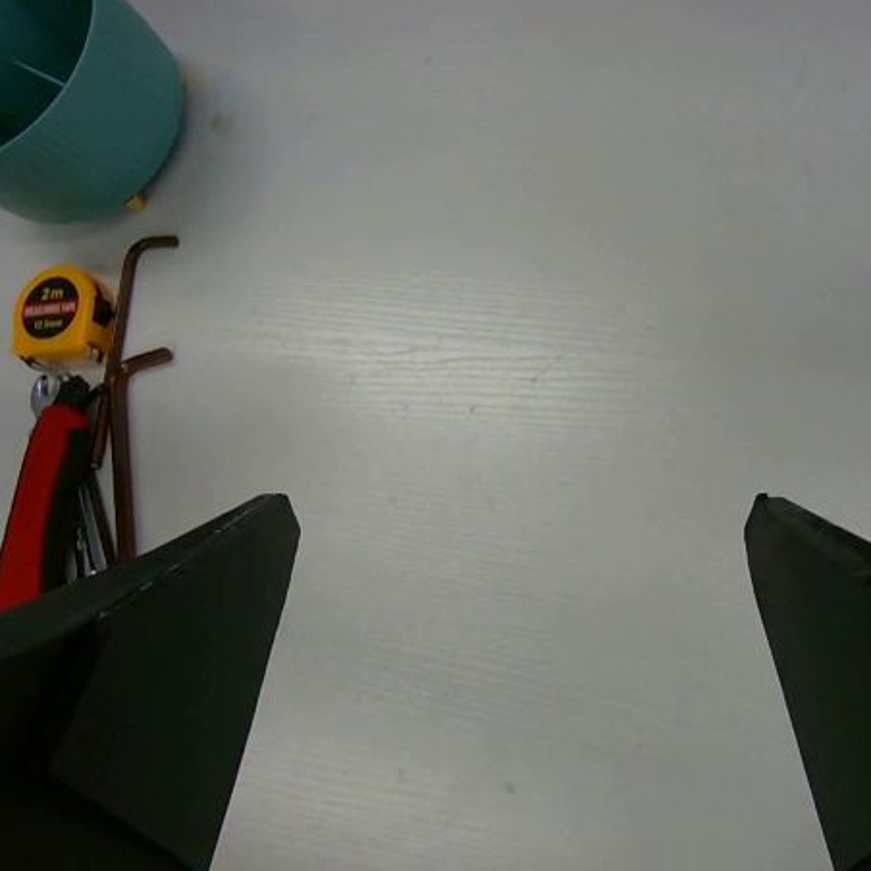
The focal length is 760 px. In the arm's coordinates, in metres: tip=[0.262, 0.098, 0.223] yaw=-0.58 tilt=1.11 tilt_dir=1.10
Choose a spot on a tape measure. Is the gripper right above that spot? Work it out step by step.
Tape measure: at (62, 320)
Where the gripper would land: (626, 561)
Error right in the picture: about -0.324 m
Error up in the picture: about 0.140 m
Picture right, in the arm's axes = (cos(yaw), sin(yaw)) = (cos(-0.58), sin(-0.58)) = (0.836, -0.548)
Picture up, in the arm's axes = (-sin(yaw), cos(yaw)) = (0.548, 0.836)
Move = error right * picture right + error up * picture up = -0.324 * (0.836, -0.548) + 0.140 * (0.548, 0.836) = (-0.194, 0.295) m
New position = tip + move = (0.262, 0.098) + (-0.194, 0.295) = (0.068, 0.393) m
Length of the move = sqrt((-0.194)^2 + 0.295^2) = 0.353 m
Lined up (within 0.02 m)? 0.353 >= 0.02, so no
